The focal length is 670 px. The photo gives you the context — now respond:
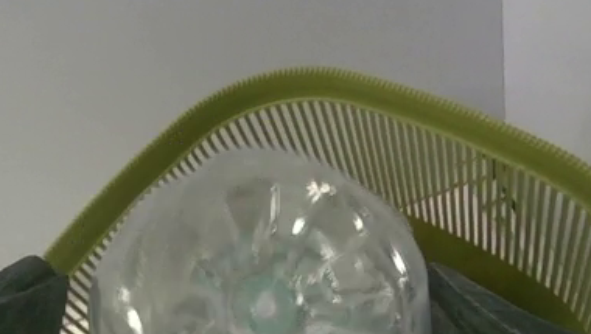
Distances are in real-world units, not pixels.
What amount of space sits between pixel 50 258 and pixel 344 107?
6.72 inches

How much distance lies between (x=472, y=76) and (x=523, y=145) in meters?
0.309

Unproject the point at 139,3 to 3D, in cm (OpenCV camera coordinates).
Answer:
(-11.1, -11.5, 46.8)

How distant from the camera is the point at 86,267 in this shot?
1.101 feet

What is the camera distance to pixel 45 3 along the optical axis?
0.450 m

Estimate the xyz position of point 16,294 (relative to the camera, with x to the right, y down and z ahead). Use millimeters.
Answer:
(-52, 24, 121)

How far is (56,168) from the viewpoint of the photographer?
556 mm

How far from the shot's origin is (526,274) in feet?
1.194

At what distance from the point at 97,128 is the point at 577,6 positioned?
36.2 centimetres

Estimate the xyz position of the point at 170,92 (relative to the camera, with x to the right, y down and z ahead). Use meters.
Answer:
(-0.100, -0.059, 0.528)

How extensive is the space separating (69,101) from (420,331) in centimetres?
43.6

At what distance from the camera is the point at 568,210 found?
0.300 metres

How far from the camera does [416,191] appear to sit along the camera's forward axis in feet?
1.256

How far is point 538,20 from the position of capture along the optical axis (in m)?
0.509

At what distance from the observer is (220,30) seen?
499mm

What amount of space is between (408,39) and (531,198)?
26.1cm

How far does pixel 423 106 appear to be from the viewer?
12.93 inches
